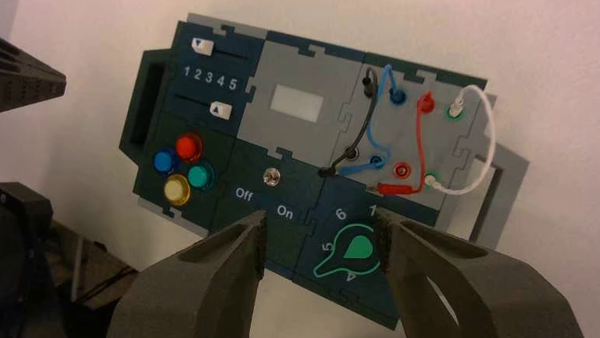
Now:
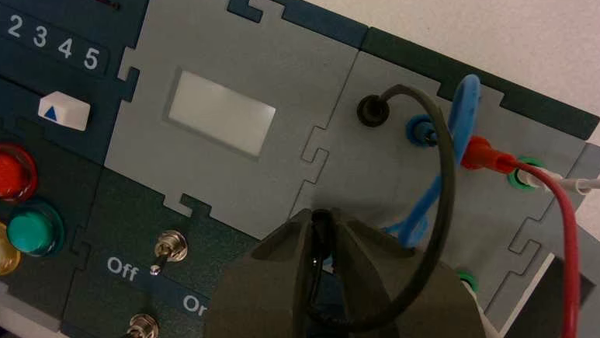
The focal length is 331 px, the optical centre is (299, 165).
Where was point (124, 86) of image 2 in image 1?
[248, 95]
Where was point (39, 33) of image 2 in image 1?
[209, 76]
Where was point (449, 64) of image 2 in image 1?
[407, 64]
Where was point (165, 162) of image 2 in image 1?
[268, 131]
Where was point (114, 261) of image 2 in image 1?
[239, 190]
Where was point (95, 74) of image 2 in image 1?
[234, 91]
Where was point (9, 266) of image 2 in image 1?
[184, 200]
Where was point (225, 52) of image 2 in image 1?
[298, 73]
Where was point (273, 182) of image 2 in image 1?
[324, 134]
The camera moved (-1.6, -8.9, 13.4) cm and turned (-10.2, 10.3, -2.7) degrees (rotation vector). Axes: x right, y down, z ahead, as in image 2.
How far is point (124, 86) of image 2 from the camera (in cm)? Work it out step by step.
Same point in image 1: (248, 95)
Lens distortion: small
Without the rotation = (248, 95) rotated by (10.2, -10.3, 2.7) degrees = (185, 21)
Disparity in y = 21 − 86 = -65 px
Pixels from centre = 21 − 165 = -144 px
Depth = (focal length × move down − pixels from centre × move ahead) ÷ disparity = (331 × (-8.9) − (-144) × 13.4) ÷ (-65) = (-2945.9 − (-1929.6)) ÷ (-65) = -1016.3 ÷ (-65) = 15.6 cm
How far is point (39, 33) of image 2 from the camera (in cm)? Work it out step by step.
Same point in image 1: (209, 76)
Lens distortion: small
Without the rotation = (209, 76) rotated by (10.2, -10.3, 2.7) degrees = (138, -7)
Disparity in x = 138 − 39 = 99 px
Pixels from centre = 138 − 299 = -161 px
Depth = (focal length × move right − pixels from centre × move ahead) ÷ disparity = (331 × (-1.6) − (-161) × 13.4) ÷ 99 = (-529.6 − (-2157.4)) ÷ 99 = 1627.8 ÷ 99 = 16.4 cm
